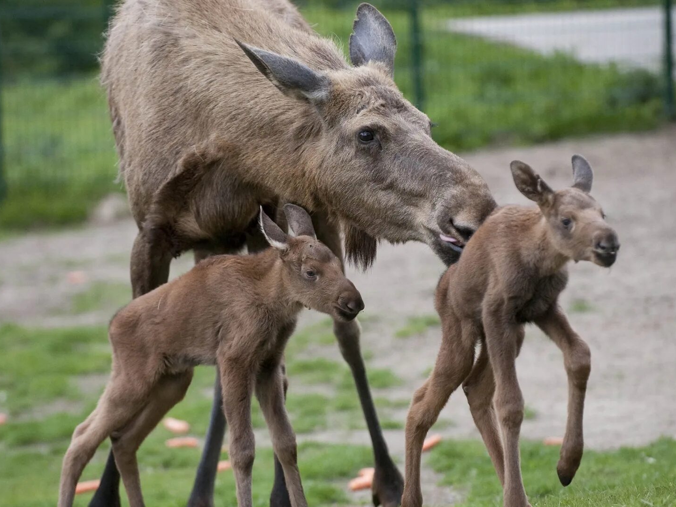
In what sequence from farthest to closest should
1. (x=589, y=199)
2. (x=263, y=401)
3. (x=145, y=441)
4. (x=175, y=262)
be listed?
(x=175, y=262), (x=145, y=441), (x=263, y=401), (x=589, y=199)

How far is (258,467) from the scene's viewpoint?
16.8 metres

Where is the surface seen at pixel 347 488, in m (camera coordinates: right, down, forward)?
(0.06, 1.53, 15.41)

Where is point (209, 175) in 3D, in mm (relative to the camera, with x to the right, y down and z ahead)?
(-694, -423, 12783)

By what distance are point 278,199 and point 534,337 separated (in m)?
8.43

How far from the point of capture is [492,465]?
14.9m

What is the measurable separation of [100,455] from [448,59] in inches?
654

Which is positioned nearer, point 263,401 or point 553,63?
point 263,401

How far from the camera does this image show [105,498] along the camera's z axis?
14730mm

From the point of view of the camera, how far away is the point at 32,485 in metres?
16.6

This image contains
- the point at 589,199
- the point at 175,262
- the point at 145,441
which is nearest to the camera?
the point at 589,199

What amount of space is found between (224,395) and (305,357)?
10240mm

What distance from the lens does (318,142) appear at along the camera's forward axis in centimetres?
1191

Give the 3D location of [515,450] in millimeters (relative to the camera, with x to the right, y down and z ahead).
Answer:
(759, 841, 10092)

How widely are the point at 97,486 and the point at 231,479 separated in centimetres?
96

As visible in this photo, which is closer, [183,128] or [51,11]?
[183,128]

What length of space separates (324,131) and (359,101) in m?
0.29

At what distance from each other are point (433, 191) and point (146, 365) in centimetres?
211

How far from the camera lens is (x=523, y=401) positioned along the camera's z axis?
32.6 ft

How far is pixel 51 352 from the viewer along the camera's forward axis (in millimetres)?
22647

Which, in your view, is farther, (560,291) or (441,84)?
(441,84)

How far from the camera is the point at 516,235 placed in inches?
389

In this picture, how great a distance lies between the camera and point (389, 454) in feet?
50.7
